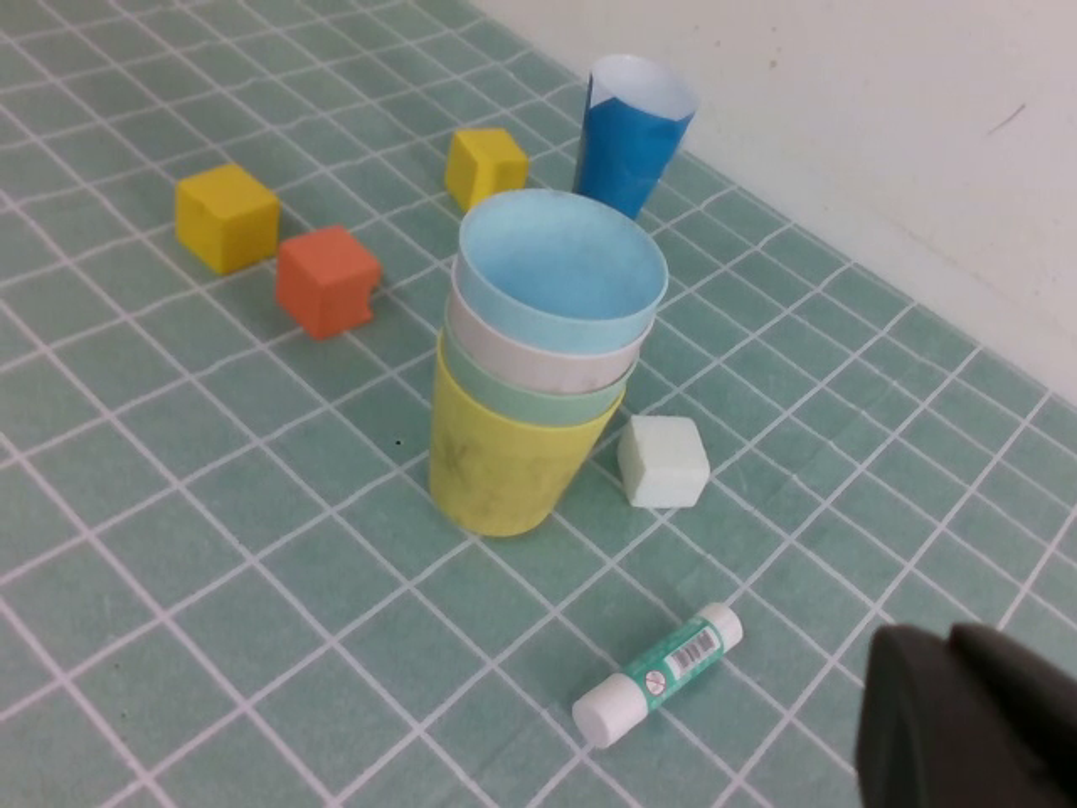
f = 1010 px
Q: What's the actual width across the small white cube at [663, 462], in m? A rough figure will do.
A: 0.04m
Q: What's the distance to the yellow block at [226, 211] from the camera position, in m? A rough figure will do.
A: 0.53m
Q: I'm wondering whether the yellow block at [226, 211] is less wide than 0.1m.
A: Yes
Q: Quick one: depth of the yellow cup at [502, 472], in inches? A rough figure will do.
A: 17in
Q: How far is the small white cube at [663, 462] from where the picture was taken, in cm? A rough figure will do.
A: 50cm
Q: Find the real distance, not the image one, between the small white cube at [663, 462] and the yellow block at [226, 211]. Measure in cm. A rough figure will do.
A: 26cm
